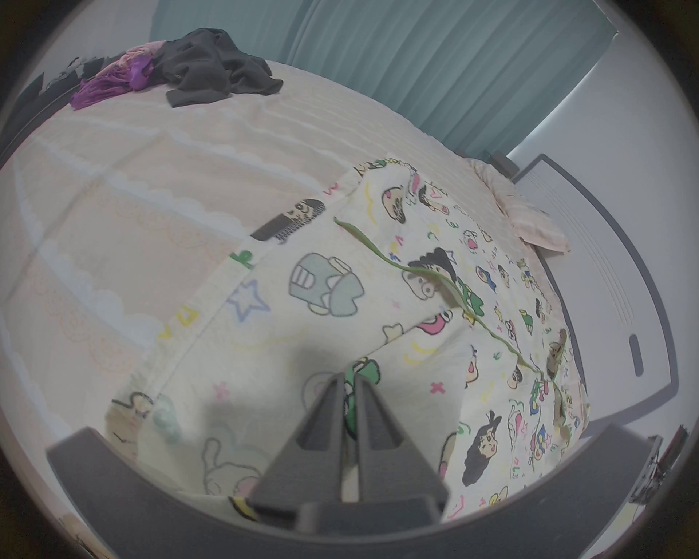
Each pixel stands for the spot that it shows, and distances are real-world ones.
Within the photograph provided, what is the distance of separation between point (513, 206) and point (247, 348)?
95.5 centimetres

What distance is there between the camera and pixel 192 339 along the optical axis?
7.0 centimetres

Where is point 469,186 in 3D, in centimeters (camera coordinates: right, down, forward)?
(40.9, -31.6, 53.5)

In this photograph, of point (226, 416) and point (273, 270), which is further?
point (273, 270)

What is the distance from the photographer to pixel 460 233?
24.7cm

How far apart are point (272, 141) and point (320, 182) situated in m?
0.083

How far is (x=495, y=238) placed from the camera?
1.168 feet

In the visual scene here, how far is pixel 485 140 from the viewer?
3.503ft

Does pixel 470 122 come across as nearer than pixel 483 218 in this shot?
No

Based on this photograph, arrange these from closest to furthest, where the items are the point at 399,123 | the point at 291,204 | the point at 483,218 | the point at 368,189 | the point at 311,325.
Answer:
the point at 311,325, the point at 291,204, the point at 368,189, the point at 483,218, the point at 399,123

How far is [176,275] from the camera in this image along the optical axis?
0.258 feet

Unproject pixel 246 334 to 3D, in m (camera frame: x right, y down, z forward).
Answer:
(-0.050, 0.027, 0.084)

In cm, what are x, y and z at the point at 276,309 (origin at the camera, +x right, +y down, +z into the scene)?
(-3.8, 1.6, 9.7)

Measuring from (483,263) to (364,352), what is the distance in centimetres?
24.5

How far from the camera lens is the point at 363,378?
0.083 meters

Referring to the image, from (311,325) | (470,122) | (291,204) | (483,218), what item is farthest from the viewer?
(470,122)

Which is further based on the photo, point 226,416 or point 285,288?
point 285,288

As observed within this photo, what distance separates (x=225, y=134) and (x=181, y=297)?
0.592 feet

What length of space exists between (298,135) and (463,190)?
45.6 centimetres

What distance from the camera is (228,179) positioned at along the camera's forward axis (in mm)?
121

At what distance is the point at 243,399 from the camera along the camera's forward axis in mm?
69

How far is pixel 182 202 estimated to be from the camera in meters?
0.096

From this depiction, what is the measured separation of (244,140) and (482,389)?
0.320m
